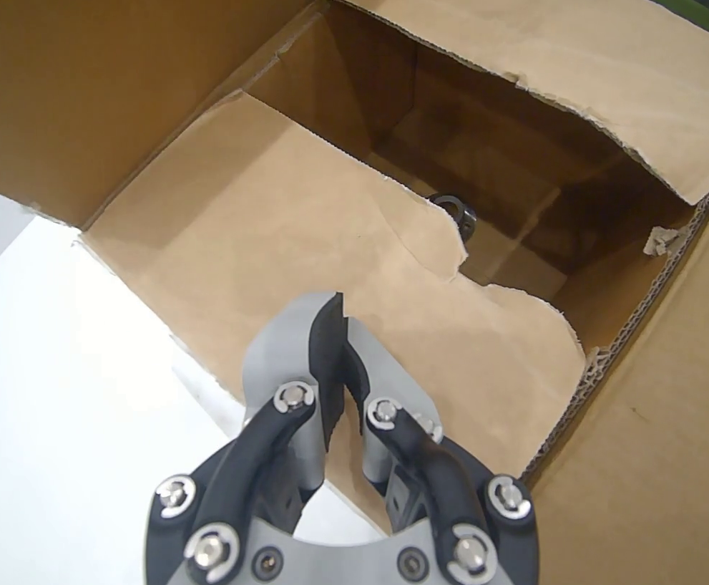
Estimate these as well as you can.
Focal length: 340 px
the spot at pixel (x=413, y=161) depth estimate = 14.1 inches
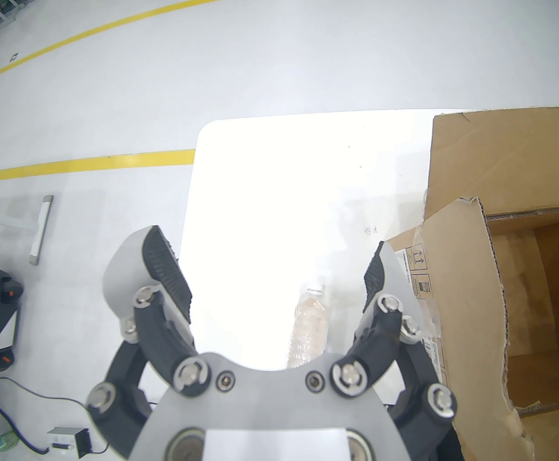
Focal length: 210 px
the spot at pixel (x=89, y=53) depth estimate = 62.4 inches
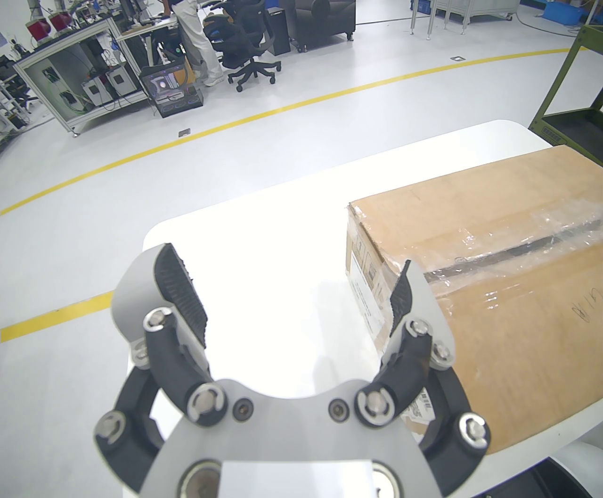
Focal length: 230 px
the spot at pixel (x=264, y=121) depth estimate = 76.9 inches
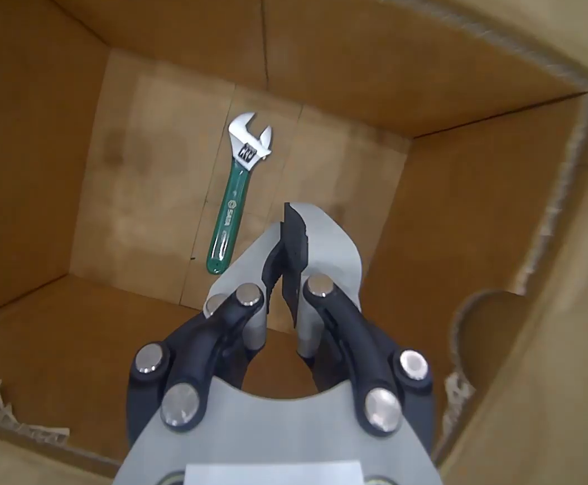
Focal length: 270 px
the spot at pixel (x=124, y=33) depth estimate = 6.9 inches
